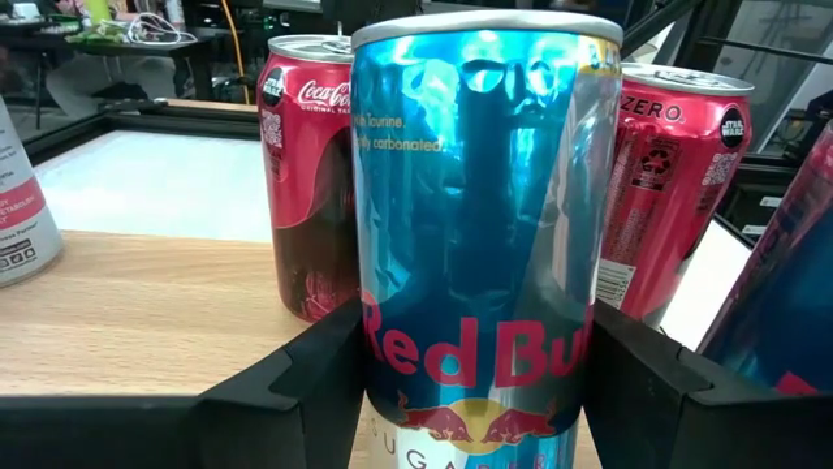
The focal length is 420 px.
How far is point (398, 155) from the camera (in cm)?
7.0
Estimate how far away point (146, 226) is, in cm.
35.1
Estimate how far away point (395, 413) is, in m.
0.083
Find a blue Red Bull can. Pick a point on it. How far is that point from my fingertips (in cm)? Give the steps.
Where the fingertips would meet: at (459, 312), depth ≈ 11.0 cm
Blue Red Bull can: at (480, 235), depth ≈ 6.9 cm
Ahead = object depth - fingertip depth = 6.9 - 11.0 = -4.1 cm
Right of the fingertips ≈ 0.0 cm
Down from the fingertips ≈ -2.0 cm
Distance = √(ahead² + right² + down²) = √((-4.1)² + 0.0² + (-2.0)²) = 4.6 cm
